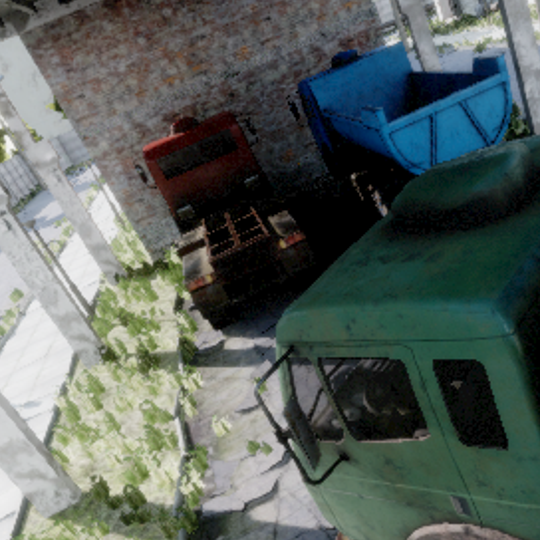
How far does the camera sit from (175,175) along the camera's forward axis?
20.2 metres

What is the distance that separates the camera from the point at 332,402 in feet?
14.0

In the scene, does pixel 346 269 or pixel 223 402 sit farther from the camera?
pixel 223 402

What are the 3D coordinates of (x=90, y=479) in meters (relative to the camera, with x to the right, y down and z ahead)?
(-3.01, 3.71, 11.43)

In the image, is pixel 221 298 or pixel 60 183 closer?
pixel 221 298

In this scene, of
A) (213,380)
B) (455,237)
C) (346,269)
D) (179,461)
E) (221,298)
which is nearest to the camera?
(455,237)

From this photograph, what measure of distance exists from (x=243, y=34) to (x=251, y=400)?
14.9m

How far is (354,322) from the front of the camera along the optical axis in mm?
3806

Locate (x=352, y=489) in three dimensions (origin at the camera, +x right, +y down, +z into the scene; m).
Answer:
(0.64, 1.71, 4.71)

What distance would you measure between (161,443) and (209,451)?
1.07 metres

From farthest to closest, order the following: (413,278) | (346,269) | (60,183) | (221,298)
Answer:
(60,183)
(221,298)
(346,269)
(413,278)

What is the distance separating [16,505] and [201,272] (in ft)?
19.1

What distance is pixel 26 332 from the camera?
22482mm

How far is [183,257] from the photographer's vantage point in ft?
54.4

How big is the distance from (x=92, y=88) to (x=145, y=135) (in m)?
1.99

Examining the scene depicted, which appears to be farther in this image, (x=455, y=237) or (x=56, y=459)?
(x=56, y=459)

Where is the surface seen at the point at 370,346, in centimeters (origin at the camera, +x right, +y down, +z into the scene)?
(62, 48, 378)

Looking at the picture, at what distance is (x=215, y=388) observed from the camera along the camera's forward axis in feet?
41.1

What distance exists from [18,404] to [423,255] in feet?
48.4

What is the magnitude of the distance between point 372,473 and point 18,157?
7632 cm

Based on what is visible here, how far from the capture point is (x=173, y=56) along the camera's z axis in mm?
22471

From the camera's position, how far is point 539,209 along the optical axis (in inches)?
154

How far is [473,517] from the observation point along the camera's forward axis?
395cm
